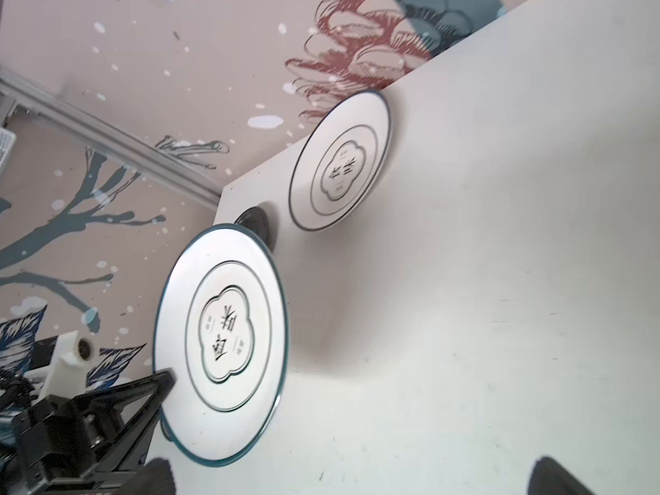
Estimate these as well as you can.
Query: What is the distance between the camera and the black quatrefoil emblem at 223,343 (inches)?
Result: 12.1 inches
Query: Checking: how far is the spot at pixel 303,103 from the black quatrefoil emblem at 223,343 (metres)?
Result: 0.368 metres
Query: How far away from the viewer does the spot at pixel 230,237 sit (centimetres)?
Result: 30.8 centimetres
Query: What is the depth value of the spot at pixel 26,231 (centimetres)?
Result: 62.1 centimetres
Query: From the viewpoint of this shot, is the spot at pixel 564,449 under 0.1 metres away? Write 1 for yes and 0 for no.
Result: 0
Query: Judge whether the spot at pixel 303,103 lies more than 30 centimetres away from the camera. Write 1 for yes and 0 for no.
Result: 1
